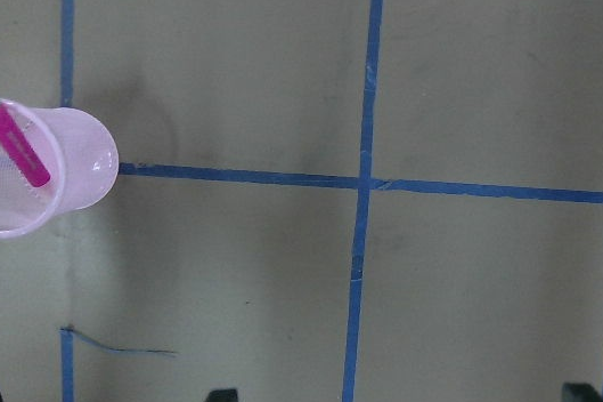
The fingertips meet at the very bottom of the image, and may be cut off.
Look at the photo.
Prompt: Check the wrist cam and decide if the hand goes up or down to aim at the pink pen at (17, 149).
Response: up

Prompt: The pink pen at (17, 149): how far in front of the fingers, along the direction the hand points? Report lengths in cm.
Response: 20.3

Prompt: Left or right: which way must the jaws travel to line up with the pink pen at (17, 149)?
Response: left

